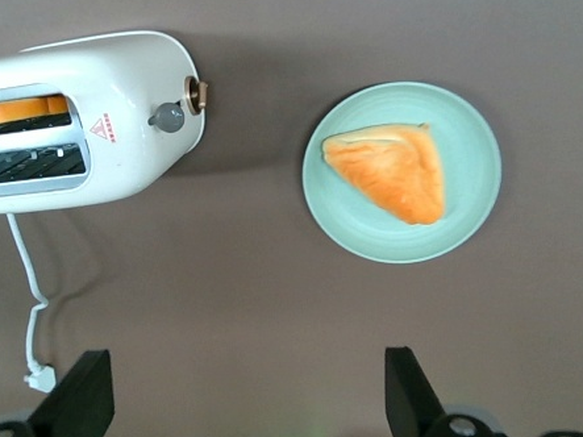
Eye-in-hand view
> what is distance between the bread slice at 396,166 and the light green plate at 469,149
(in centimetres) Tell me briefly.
8.0 centimetres or so.
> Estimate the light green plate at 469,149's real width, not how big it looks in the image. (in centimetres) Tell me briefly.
Just about 20.3 centimetres.
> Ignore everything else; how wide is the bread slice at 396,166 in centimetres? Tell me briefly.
Around 10.4 centimetres, I'd say.
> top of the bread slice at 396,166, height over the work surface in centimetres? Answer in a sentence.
Its top is 4.0 centimetres up.
